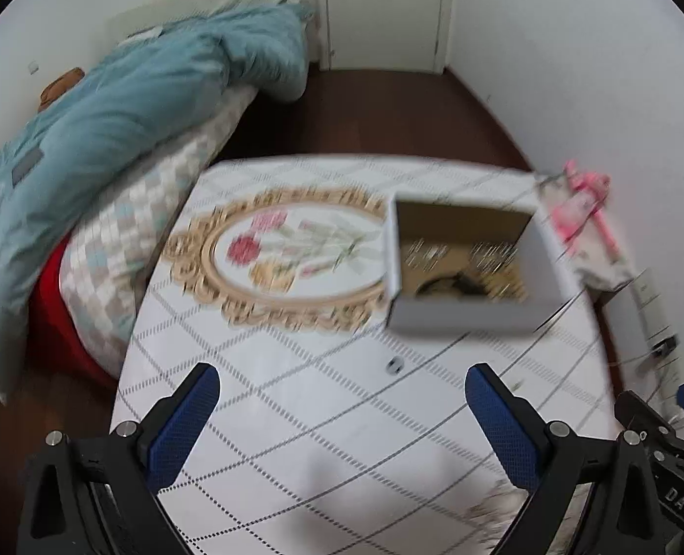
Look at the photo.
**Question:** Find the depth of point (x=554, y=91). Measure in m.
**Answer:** 0.747 m.

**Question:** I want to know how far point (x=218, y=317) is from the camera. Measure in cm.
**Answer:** 30.0 cm.

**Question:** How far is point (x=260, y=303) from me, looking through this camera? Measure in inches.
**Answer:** 12.2 in.

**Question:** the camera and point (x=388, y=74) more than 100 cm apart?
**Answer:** Yes.

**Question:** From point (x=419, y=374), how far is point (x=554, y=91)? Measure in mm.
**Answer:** 1171 mm.

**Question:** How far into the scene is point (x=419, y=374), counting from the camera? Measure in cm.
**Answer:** 26.5 cm.

